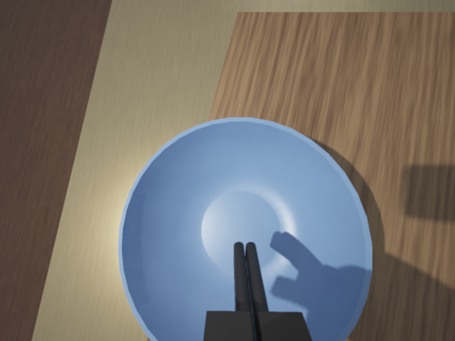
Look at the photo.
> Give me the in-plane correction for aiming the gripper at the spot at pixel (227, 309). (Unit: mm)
10 millimetres to the left, 55 millimetres down
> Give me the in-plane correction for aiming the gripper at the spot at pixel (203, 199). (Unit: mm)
31 millimetres to the left, 8 millimetres up
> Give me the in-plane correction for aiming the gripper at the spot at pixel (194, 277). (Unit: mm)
36 millimetres to the left, 44 millimetres down
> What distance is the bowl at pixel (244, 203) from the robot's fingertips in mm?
50 millimetres
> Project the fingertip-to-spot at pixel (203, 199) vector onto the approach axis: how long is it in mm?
58 millimetres
